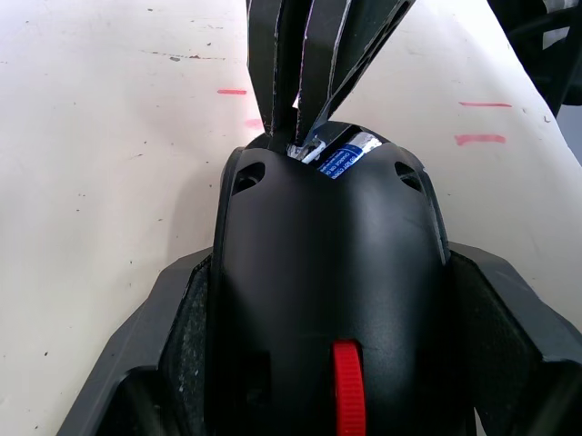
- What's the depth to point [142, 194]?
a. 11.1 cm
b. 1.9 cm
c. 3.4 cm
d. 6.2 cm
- a.
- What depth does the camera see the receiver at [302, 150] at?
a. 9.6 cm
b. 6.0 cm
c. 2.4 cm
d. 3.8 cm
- a.
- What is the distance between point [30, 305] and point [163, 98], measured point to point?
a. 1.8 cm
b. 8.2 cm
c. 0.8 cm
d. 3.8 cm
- b.
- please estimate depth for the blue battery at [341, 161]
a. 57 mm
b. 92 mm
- b.
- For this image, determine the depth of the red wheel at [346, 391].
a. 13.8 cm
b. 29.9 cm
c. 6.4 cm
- c.
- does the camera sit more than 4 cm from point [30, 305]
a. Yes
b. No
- a.
